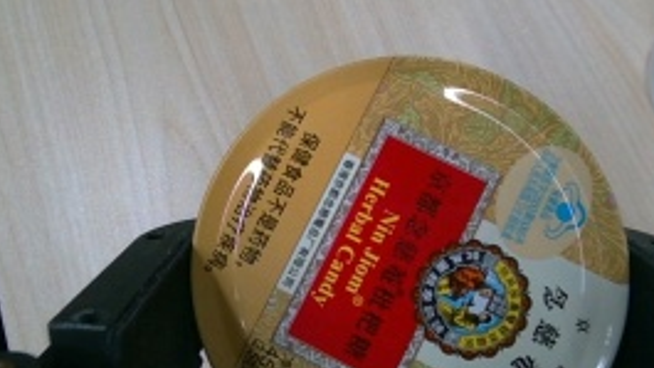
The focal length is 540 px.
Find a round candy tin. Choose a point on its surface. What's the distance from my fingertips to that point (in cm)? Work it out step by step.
Where the fingertips would meet: pixel (386, 253), depth ≈ 11.2 cm
Round candy tin: pixel (413, 258), depth ≈ 8.1 cm
Ahead = object depth - fingertip depth = 8.1 - 11.2 = -3.1 cm
Right of the fingertips ≈ 0.2 cm
Down from the fingertips ≈ -0.2 cm
Total distance = sqrt(ahead^2 + right^2 + down^2) = sqrt((-3.1)^2 + 0.2^2 + (-0.2)^2) = 3.1 cm
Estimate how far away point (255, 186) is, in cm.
8.3
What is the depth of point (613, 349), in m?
0.080
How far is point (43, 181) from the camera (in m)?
0.181
